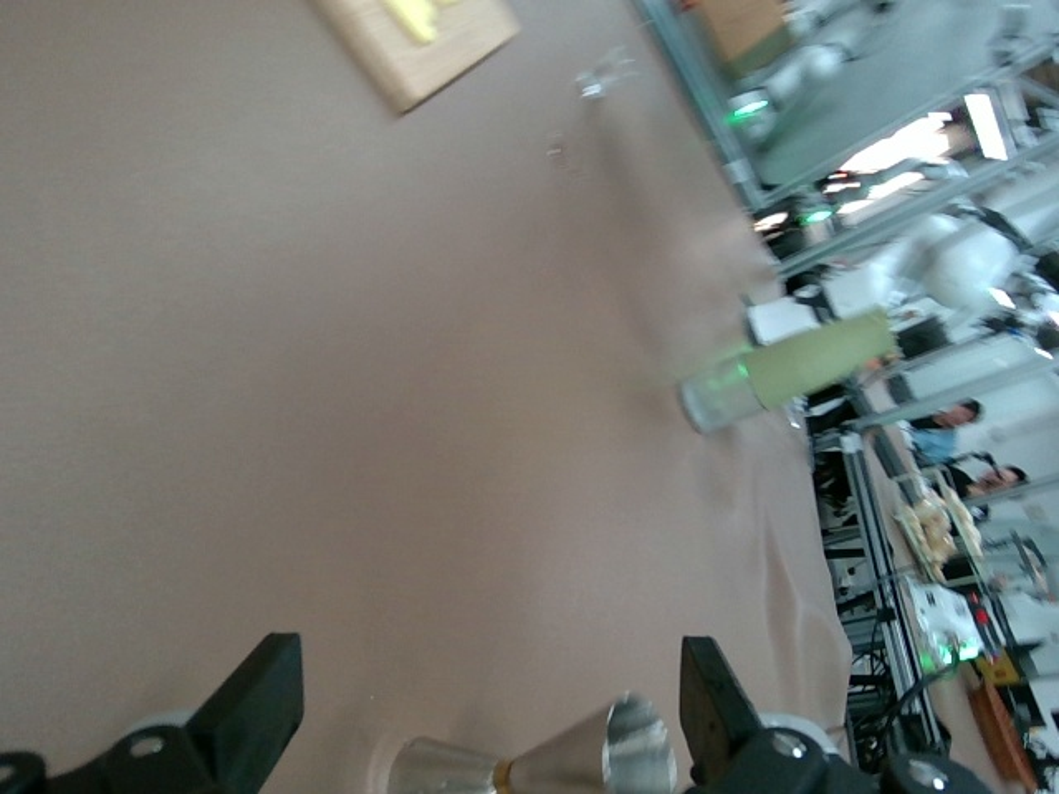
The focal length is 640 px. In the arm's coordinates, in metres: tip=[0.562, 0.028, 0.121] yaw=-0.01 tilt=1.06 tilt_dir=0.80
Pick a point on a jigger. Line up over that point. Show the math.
Jigger: at (616, 751)
Spot straight below the gripper: (226, 708)
Error right in the picture ≈ 0.096 m
Error up in the picture ≈ -0.016 m
Picture right, in the arm's axes = (cos(yaw), sin(yaw)) = (cos(-0.01), sin(-0.01)) = (1.000, -0.010)
Picture up, in the arm's axes = (-sin(yaw), cos(yaw)) = (0.010, 1.000)
Move = error right × picture right + error up × picture up = 0.096 × (1.000, -0.010) + (-0.016) × (0.010, 1.000) = (0.096, -0.017) m
New position = tip + move = (0.562, 0.028) + (0.096, -0.017) = (0.658, 0.011) m
Length of the move = √(0.096² + (-0.017)²) = 0.097 m
Lined up already (within 0.02 m)? 0.097 ≥ 0.02, so no
